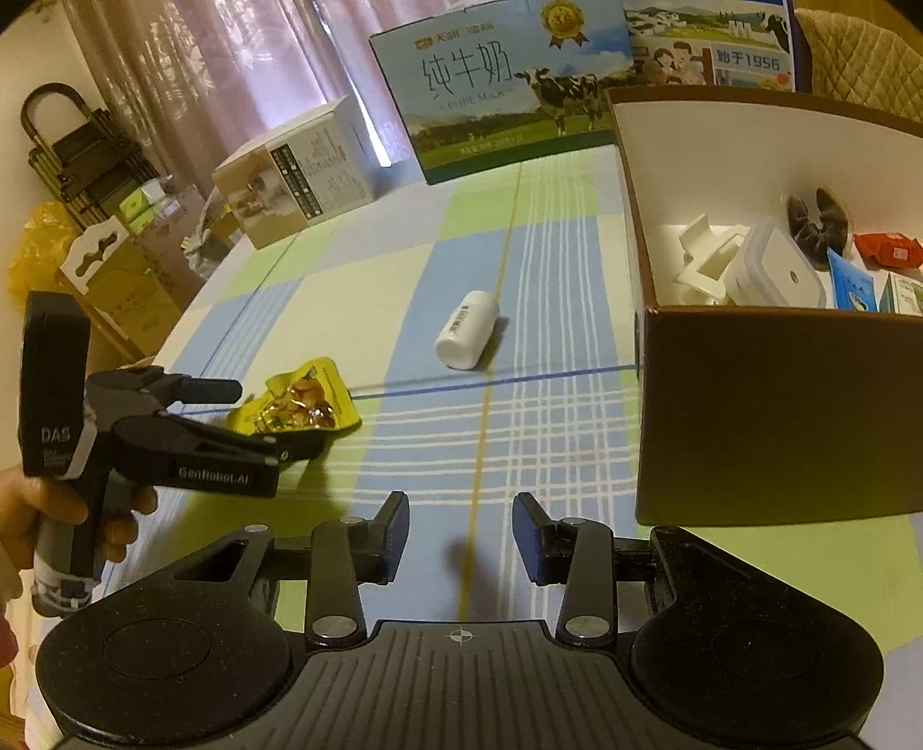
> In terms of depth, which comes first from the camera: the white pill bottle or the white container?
the white container
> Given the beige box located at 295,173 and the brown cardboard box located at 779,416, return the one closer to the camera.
the brown cardboard box
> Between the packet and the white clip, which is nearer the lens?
the white clip
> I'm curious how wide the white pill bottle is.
2.8 cm
